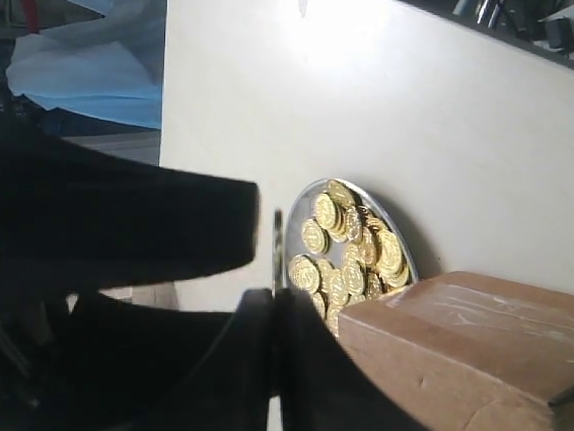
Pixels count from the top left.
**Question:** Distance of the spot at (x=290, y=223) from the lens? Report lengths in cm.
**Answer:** 53.2

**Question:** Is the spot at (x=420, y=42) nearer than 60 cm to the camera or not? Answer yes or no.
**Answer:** Yes.

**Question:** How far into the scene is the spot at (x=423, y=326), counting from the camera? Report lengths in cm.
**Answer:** 26.4

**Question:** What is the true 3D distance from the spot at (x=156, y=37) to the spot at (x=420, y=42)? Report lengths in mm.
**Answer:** 1749

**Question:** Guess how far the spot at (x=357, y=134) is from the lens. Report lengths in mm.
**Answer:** 429

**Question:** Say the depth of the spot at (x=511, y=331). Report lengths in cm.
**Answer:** 24.6

